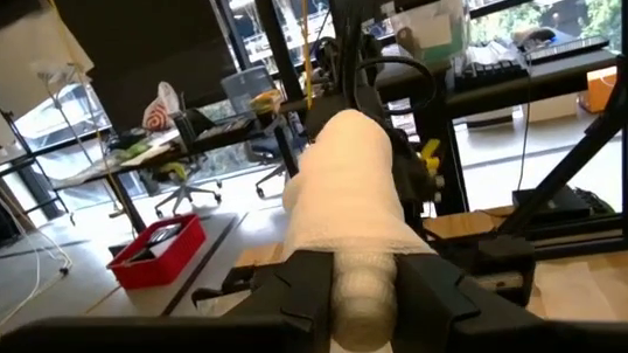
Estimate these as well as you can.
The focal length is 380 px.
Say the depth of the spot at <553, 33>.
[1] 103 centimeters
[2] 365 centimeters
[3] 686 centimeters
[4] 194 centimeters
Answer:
[1] 103 centimeters
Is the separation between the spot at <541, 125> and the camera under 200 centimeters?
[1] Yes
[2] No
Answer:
[2] No
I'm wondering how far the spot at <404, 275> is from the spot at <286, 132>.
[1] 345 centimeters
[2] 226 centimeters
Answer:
[2] 226 centimeters
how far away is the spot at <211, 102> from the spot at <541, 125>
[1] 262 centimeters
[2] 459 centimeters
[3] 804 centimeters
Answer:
[1] 262 centimeters
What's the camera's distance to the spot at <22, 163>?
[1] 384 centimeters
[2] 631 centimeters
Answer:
[1] 384 centimeters
